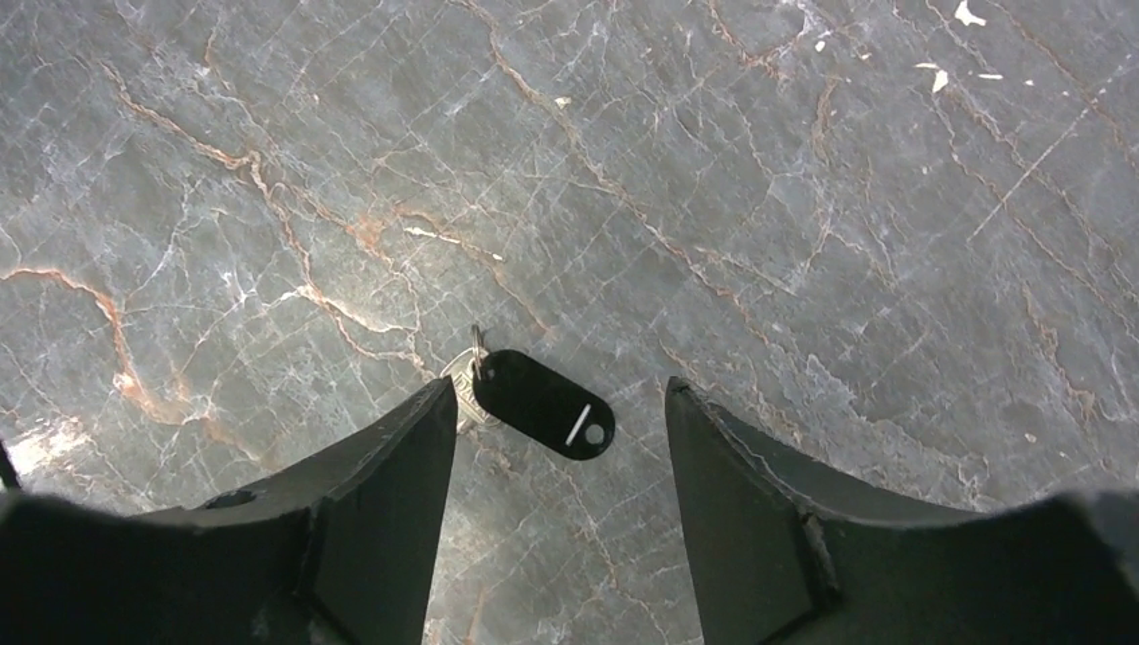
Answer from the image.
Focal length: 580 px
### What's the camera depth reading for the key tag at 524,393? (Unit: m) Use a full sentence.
As far as I can tell, the key tag at 524,393 is 0.186 meters from the camera.

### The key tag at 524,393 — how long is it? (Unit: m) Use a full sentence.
The length of the key tag at 524,393 is about 0.050 meters.

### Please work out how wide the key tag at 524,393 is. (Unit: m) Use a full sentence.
The true width of the key tag at 524,393 is 0.022 meters.

